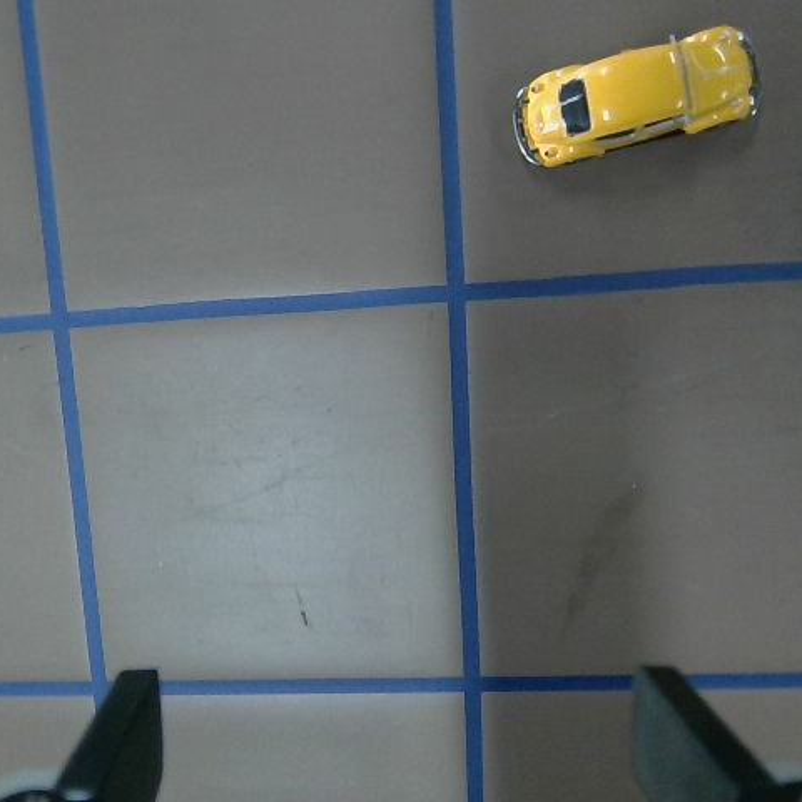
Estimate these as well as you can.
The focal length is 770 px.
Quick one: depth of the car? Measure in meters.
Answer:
0.389
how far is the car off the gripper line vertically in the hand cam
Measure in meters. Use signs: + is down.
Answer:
-0.194
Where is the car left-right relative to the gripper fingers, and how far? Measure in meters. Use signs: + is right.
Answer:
+0.164
